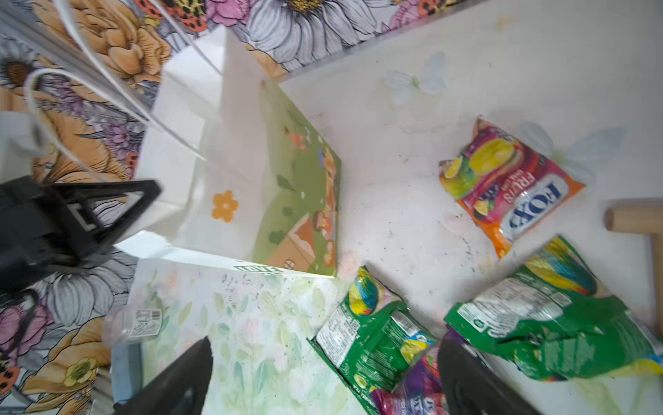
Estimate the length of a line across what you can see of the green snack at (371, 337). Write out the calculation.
True span ≈ 13.0 cm
Edges: (340, 377), (401, 299)
Apparent span = √((401 − 340)² + (377 − 299)²) = 99 px
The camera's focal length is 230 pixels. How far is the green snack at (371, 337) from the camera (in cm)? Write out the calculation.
Depth = focal length × true span ÷ apparent span = 230 × 13.0 ÷ 99 = 30.2 cm
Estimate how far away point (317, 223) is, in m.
0.333
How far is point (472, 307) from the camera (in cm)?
26.2
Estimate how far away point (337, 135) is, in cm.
46.7
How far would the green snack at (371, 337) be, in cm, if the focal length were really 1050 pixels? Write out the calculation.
Depth = focal length × true span ÷ apparent span = 1050 × 13.0 ÷ 99 = 137.9 cm
